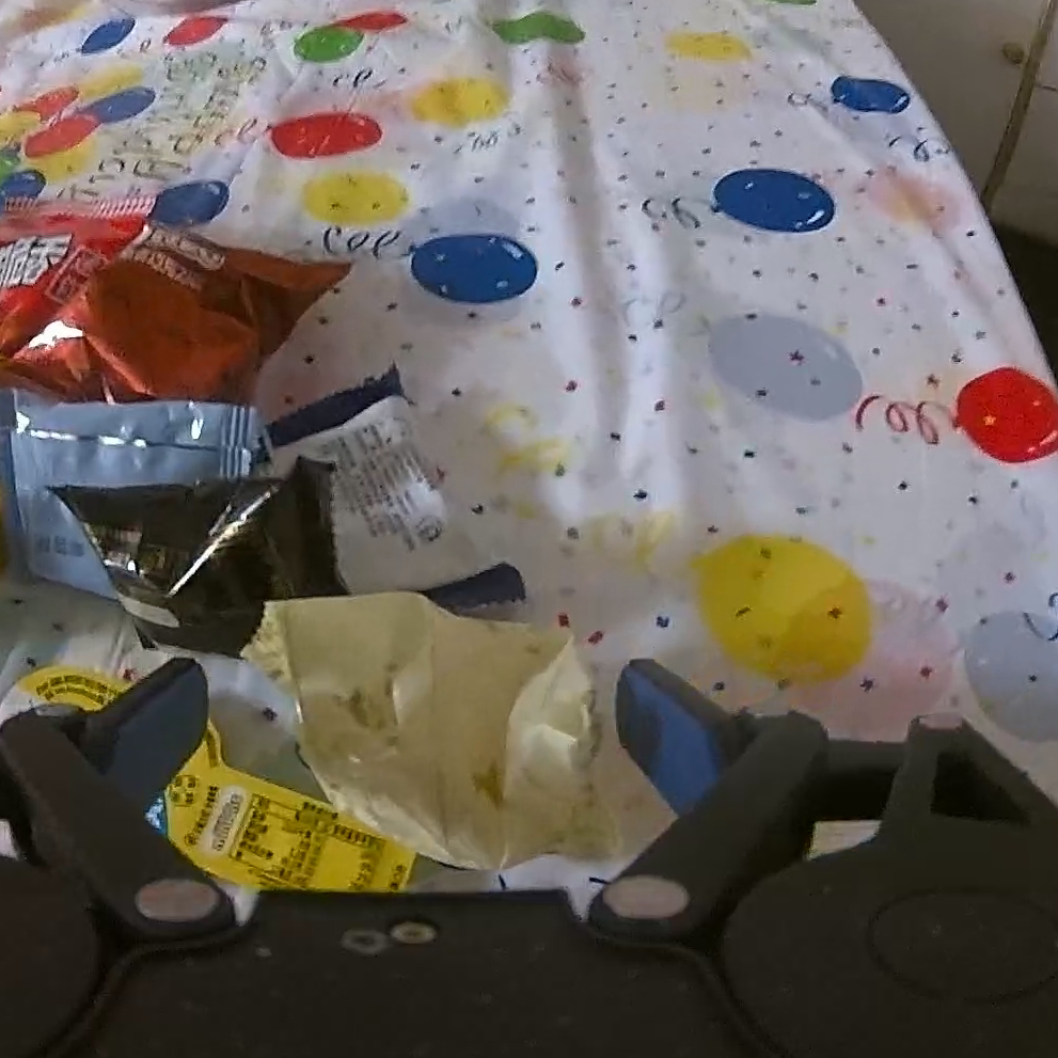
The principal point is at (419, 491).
Query: Roughly where is the yellow cartoon snack pack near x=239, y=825 relative to the camera, in cm? Use x right, y down, z forward for the axes and give x, y, z.
Result: -4.0, 7.6, 16.4
Query: What translation vector, in cm, points from the camera to the pale wrapper? Axes: x right, y down, z forward.
Result: 0.6, 4.0, 12.5
